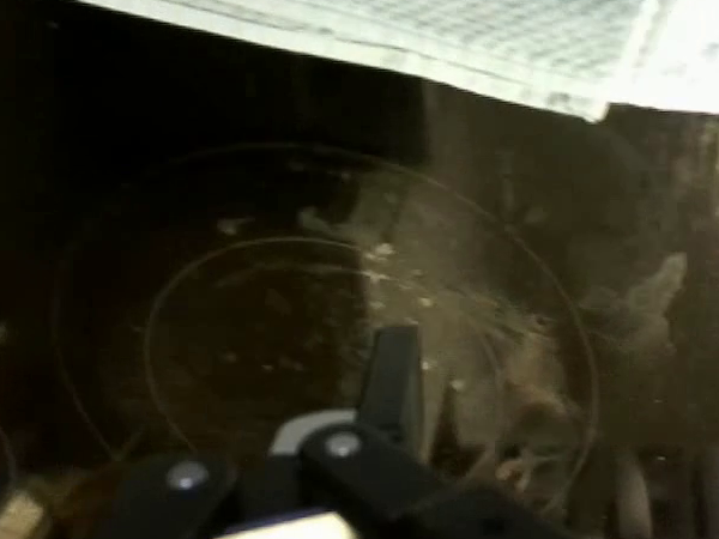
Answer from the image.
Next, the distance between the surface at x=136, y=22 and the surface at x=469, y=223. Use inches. In the real scene, the surface at x=136, y=22 and the surface at x=469, y=223 are separated by 5.1 inches, point to point.
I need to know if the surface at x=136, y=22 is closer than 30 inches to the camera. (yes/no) yes
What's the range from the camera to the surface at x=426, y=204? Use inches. In this image, the depth of the surface at x=426, y=204 is roughly 12.4 inches.
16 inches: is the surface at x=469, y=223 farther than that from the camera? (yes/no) no
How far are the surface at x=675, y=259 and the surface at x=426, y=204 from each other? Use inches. distance from the surface at x=675, y=259 to the surface at x=426, y=204 is roughly 3.6 inches
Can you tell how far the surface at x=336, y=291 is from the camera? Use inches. The distance from the camera to the surface at x=336, y=291 comes out to 13.7 inches.
